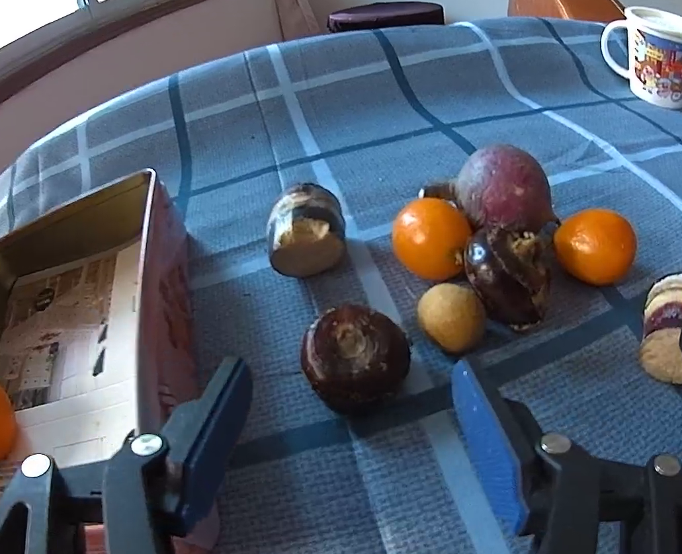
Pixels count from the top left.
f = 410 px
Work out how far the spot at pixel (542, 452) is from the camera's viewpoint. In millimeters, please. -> 71 millimeters
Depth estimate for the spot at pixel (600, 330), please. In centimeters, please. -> 15.1 centimeters
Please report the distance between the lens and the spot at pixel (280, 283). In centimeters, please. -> 20.4 centimeters
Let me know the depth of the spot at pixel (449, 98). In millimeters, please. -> 341 millimeters
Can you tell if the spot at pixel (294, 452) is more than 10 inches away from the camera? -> no
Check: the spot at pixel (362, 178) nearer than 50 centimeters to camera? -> yes
